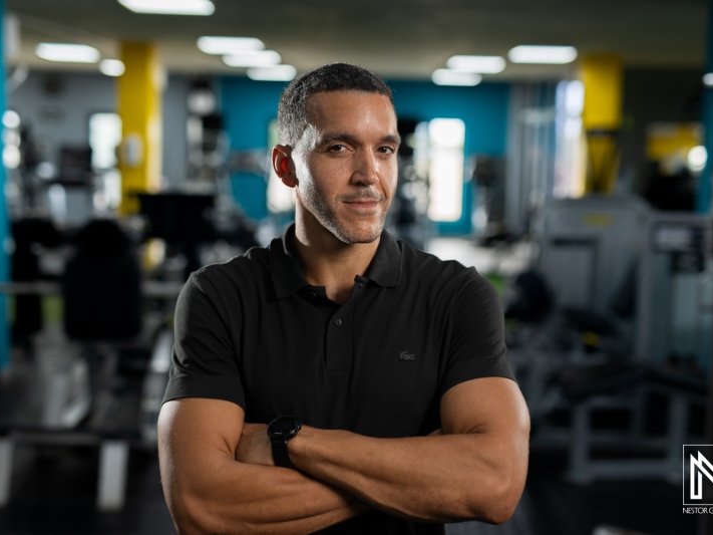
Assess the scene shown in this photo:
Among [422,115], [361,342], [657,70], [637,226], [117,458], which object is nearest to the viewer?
[361,342]

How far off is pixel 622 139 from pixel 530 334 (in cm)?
982

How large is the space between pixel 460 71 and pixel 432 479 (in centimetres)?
1309

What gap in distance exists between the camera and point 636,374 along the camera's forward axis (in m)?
4.07

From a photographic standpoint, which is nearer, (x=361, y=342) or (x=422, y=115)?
(x=361, y=342)

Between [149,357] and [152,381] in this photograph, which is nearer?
[152,381]

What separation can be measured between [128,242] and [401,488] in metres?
3.15

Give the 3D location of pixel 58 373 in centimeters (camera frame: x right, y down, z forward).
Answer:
(-157, 56, 433)

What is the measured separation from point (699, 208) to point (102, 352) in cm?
515

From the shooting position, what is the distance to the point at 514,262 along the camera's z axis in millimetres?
12757

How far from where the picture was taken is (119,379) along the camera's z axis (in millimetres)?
5366

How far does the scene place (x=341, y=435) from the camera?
136cm

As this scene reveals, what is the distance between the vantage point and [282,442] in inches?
53.5

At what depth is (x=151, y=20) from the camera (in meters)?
8.79

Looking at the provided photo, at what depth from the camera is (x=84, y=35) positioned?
402 inches

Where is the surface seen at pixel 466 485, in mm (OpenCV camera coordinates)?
(183, 361, 1353)

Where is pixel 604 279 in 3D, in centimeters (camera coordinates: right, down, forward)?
(161, 8, 530)

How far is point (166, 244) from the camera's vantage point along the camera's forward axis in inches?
248

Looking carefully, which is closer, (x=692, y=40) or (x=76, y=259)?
(x=76, y=259)

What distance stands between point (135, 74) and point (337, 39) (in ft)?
8.88

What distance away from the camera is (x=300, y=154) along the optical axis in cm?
148

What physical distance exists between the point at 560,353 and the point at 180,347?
402 centimetres

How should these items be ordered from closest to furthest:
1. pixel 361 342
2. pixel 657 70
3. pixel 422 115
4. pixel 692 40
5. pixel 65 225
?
pixel 361 342 → pixel 65 225 → pixel 692 40 → pixel 657 70 → pixel 422 115
